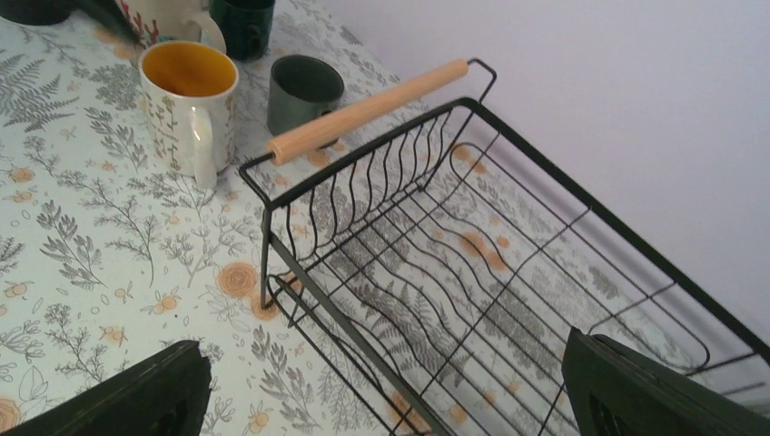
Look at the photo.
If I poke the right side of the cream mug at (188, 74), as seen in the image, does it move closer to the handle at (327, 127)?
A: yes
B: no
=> B
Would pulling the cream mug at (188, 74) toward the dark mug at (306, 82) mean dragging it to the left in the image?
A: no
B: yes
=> A
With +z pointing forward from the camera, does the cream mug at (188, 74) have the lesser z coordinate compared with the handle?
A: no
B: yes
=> A
